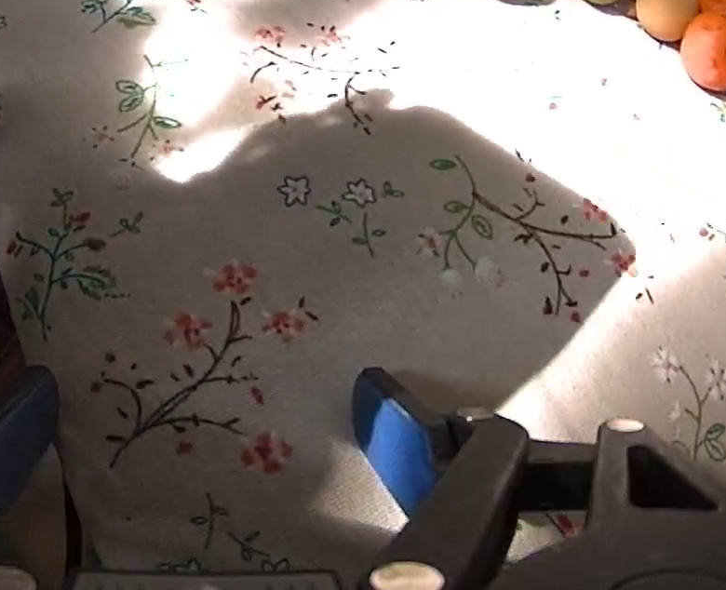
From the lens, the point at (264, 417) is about 16.2 cm away.
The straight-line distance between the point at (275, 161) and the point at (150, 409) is 8.0 cm.
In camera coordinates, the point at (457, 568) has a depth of 6.6 cm.
